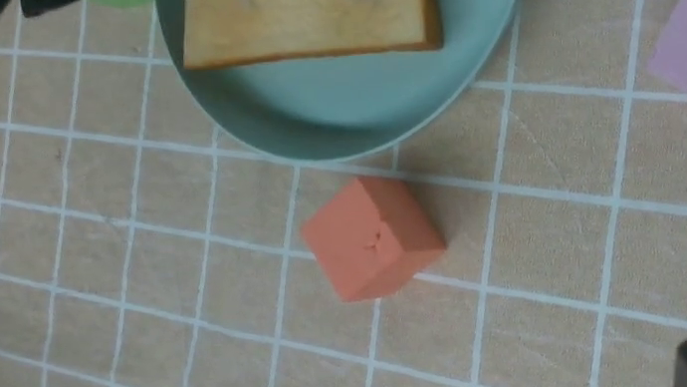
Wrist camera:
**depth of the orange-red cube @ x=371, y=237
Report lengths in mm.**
I'd estimate 351 mm.

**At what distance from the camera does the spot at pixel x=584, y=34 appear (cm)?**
That's 33.8 cm.

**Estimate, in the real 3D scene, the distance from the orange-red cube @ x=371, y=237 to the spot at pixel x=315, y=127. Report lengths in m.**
About 0.074 m.

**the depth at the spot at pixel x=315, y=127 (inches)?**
Somewhere near 15.9 in.

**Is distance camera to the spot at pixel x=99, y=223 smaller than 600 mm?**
Yep.

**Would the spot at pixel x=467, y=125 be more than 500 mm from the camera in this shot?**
Nope.

